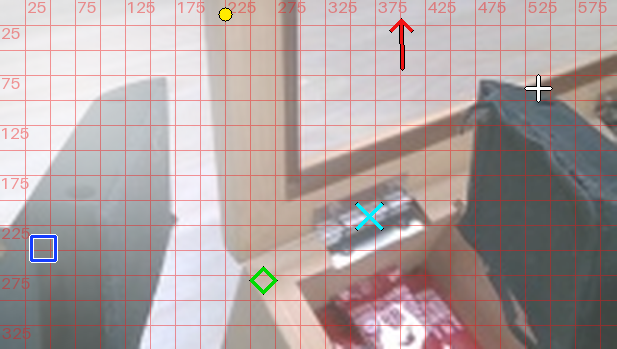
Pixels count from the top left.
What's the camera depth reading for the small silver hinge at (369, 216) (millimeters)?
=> 236
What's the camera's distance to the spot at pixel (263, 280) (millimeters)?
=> 216
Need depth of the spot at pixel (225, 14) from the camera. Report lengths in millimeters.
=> 170
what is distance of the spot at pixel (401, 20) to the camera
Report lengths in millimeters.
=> 217
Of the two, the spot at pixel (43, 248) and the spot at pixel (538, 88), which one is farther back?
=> spot at pixel (538, 88)
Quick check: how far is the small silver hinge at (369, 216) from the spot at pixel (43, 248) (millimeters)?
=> 171
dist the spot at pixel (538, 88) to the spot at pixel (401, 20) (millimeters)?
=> 78
